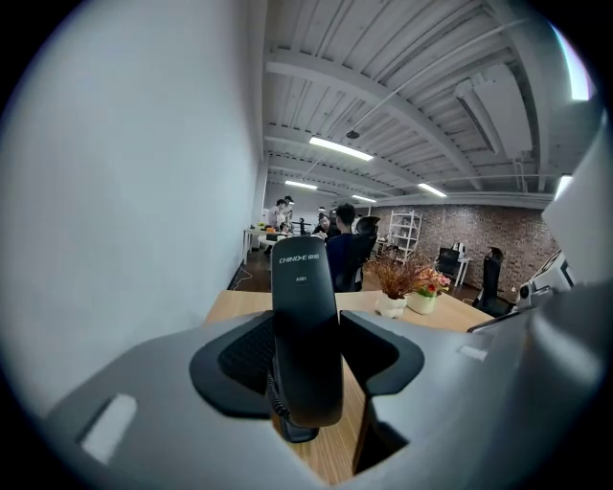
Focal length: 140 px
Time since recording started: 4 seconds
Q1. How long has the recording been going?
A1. The recording has been going for 4 seconds.

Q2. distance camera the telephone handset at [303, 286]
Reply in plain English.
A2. The distance between the lens and the telephone handset at [303, 286] is 0.1 metres.

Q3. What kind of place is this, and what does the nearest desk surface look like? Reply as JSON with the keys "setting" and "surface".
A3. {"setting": "office", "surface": "light wooden desk"}

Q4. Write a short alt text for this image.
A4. A gripper holds a black phone handset above a wooden desk in a busy office.

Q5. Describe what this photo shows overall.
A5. A fisheye view looks across an office from a desk, with a black telephone handset held upright between dark gripper pads in the foreground. Behind it are two potted plants, office chairs and several people further back. The room has a white wall on the left, a brick-patterned wall at the back and strip lights on the ceiling.

